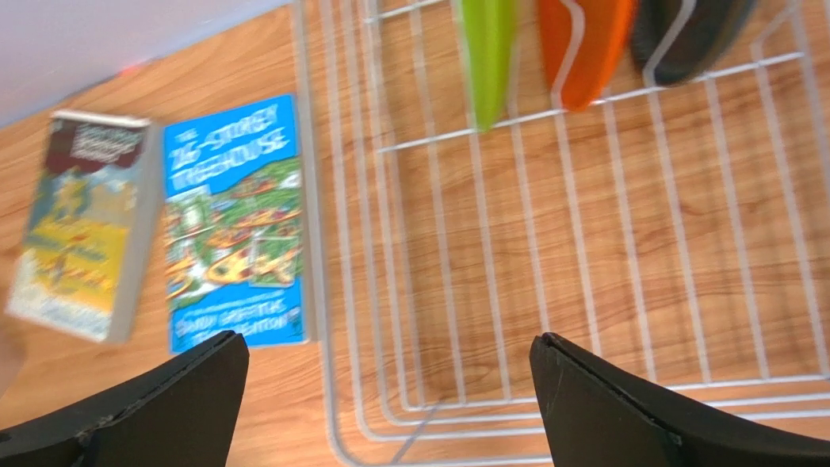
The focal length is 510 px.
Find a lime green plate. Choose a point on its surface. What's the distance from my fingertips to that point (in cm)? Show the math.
Where the fingertips would meet: at (384, 342), depth ~ 14.9 cm
Lime green plate: at (487, 53), depth ~ 26.9 cm
Forward = object depth - fingertip depth = 26.9 - 14.9 = 12.0 cm
Right of the fingertips ~ 5.4 cm
Down from the fingertips ~ -13.9 cm
Distance = sqrt(forward**2 + right**2 + down**2) = sqrt(12.0**2 + 5.4**2 + (-13.9)**2) = 19.1 cm
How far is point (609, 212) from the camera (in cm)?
35.5
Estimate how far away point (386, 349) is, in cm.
39.2
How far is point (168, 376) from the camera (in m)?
0.106
